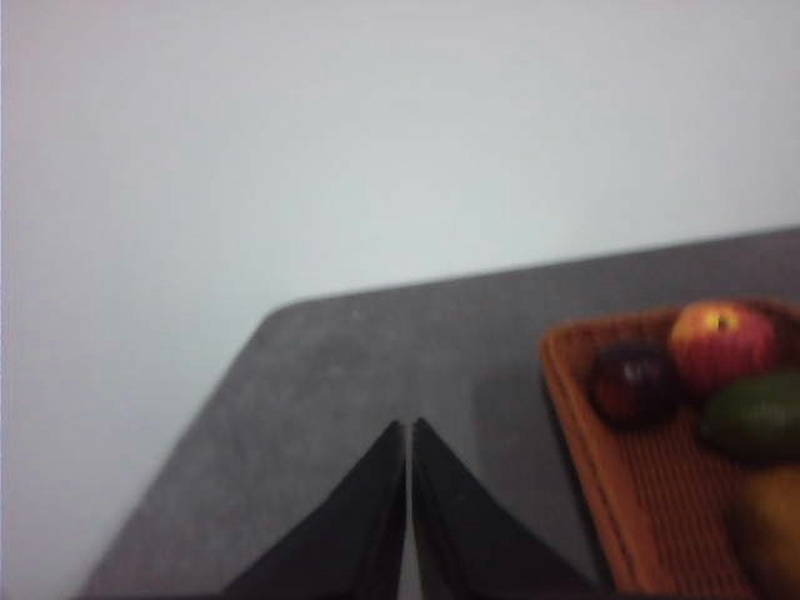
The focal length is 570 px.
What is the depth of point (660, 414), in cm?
39.4
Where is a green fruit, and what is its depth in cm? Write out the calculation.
Location: (751, 419)
Opposite edges: (748, 379), (748, 459)
Span in the image = 459 - 379 = 80 px
True span ≈ 4.9 cm
Depth = focal length * true span / span in the image = 570 * 4.9 / 80 = 34.9 cm
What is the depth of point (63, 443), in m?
0.857
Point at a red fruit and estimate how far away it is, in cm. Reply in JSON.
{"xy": [723, 343], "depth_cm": 38.2}
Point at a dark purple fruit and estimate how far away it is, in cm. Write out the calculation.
Location: (634, 384)
Opposite edges: (625, 340), (642, 425)
Span in the image = sqrt((642 - 625)^2 + (425 - 340)^2) = 87 px
True span ≈ 5.9 cm
Depth = focal length * true span / span in the image = 570 * 5.9 / 87 = 38.7 cm
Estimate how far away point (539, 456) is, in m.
0.419
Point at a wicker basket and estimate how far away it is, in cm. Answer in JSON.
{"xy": [659, 493], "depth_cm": 35.6}
